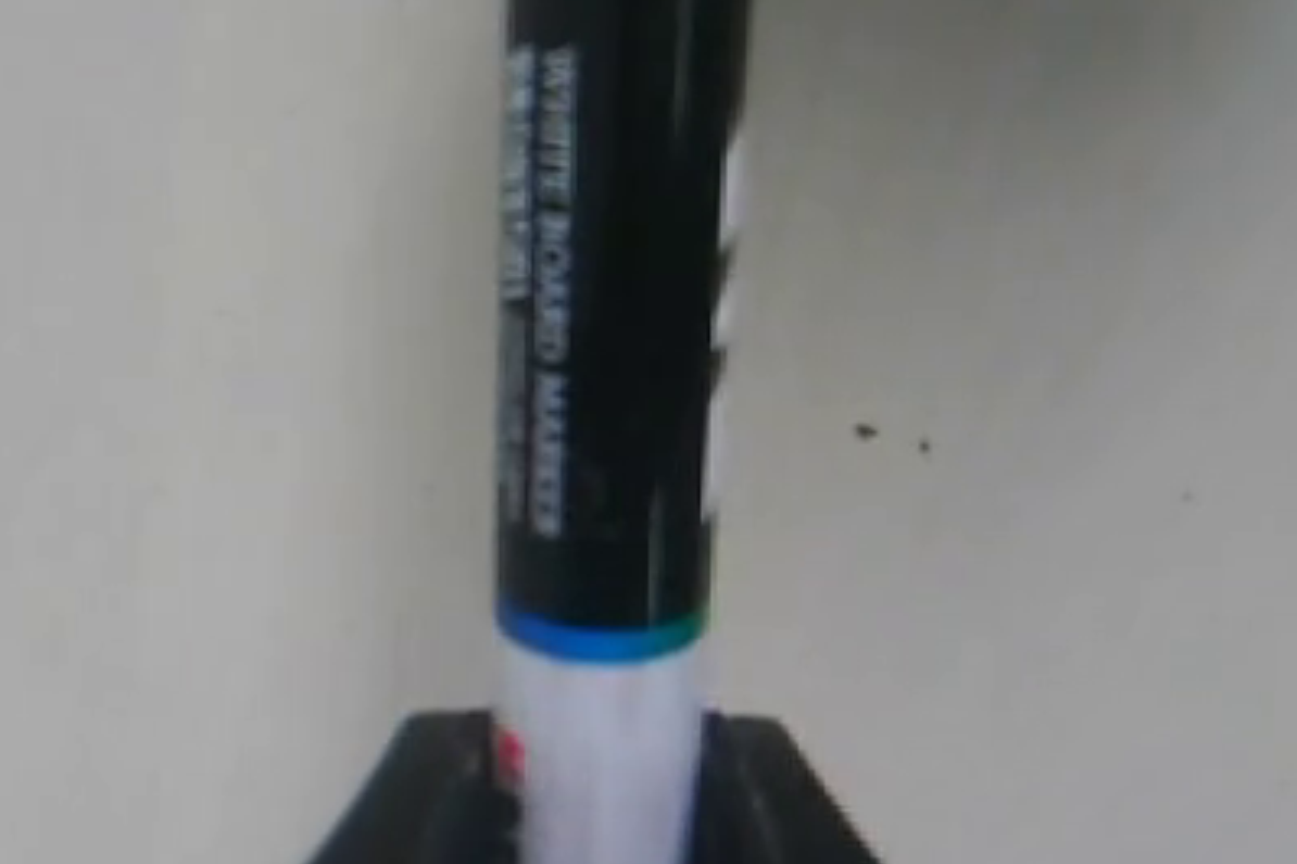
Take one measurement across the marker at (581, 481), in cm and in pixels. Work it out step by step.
Physical span ≈ 1.3 cm
Opposite edges: (496, 480), (714, 483)
Span in the image = √((714 - 496)² + (483 - 480)²) = 218 px
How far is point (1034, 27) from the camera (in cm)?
13.2
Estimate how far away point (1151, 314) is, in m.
0.145
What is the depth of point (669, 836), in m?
0.100
